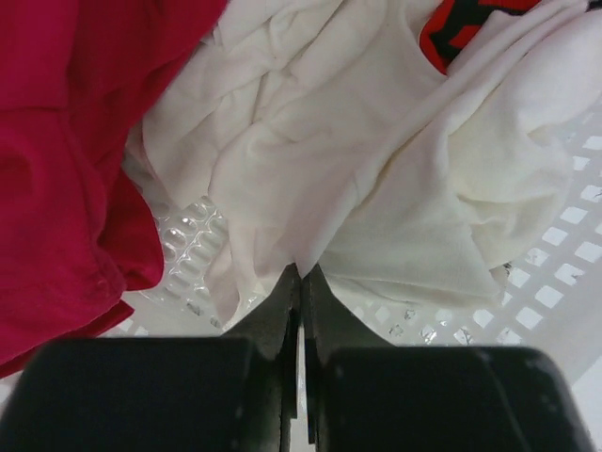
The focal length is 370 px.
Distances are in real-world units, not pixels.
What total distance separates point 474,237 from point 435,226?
0.021 meters

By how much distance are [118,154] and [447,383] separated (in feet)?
0.551

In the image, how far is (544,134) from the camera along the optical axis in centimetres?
11.9

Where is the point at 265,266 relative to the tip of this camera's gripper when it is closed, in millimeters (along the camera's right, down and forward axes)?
(-16, -1, 16)

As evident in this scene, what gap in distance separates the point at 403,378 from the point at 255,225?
0.468ft

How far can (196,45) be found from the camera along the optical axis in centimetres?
14.4

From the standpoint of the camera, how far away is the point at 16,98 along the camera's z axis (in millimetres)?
89

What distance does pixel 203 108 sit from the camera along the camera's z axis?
0.158 metres

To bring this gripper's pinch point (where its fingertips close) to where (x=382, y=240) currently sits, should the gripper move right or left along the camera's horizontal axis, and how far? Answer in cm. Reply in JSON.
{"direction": "right", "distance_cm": 3.1}

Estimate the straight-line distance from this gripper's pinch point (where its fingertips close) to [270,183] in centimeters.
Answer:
4.4

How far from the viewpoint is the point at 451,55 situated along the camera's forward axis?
0.453 ft

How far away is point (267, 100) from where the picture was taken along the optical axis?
15.9cm

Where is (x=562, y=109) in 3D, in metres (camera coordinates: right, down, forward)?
(0.080, -0.037, 0.113)

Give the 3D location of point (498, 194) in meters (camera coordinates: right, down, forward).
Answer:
(0.066, -0.011, 0.126)

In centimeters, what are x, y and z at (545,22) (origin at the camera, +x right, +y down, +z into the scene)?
(7.6, -6.5, 11.6)

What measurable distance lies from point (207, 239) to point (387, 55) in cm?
12.7

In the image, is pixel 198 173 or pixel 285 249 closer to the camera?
pixel 285 249

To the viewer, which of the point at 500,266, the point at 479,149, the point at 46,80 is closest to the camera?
the point at 46,80

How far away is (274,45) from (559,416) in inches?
5.84

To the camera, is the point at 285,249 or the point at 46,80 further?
the point at 285,249

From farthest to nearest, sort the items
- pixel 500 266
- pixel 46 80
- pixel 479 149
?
pixel 500 266 > pixel 479 149 > pixel 46 80

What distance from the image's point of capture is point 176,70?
0.140 meters

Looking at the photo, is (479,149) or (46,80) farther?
(479,149)

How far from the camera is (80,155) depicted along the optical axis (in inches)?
3.87

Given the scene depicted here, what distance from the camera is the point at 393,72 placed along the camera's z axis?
146 millimetres

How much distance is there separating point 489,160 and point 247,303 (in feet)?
0.408

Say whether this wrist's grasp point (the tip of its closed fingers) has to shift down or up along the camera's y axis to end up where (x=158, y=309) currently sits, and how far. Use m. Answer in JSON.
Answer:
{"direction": "down", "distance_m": 0.027}
